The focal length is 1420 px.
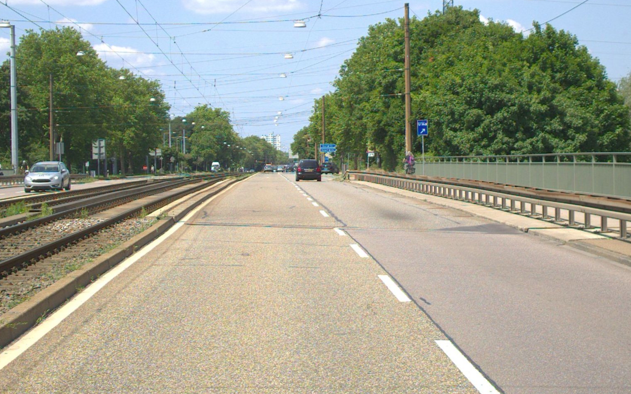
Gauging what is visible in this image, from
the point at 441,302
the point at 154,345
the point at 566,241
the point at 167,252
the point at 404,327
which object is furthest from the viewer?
the point at 566,241

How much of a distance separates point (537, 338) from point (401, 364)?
2.01 meters

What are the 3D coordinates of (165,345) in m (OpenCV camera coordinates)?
(-1.22, 1.19, 11.45)

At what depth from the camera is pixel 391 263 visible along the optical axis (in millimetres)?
19494

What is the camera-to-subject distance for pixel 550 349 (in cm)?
1138

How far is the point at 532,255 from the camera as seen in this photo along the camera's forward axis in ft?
70.7

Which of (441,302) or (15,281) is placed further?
(15,281)

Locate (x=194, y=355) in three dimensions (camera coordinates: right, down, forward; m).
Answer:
(-0.93, 1.21, 10.85)

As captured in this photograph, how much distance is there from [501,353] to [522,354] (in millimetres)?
159

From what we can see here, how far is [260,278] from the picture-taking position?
17.3m

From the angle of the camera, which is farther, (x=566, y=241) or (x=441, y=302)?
(x=566, y=241)

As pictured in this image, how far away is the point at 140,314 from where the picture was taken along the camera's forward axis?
1359 cm

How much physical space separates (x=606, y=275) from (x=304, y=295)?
4.97 m

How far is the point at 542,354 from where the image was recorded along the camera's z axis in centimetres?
1108

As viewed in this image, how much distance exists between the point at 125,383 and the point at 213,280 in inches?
301

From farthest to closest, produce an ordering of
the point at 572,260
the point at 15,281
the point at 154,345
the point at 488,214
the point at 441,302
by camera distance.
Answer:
1. the point at 488,214
2. the point at 572,260
3. the point at 15,281
4. the point at 441,302
5. the point at 154,345

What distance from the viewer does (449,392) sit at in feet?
30.3

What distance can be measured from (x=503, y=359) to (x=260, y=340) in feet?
6.85

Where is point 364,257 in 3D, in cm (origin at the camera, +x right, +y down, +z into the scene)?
(72, 89, 2077)

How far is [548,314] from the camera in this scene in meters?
14.0

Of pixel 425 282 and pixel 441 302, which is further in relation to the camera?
pixel 425 282

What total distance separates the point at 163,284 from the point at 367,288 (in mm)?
2398

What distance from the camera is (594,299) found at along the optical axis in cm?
1543
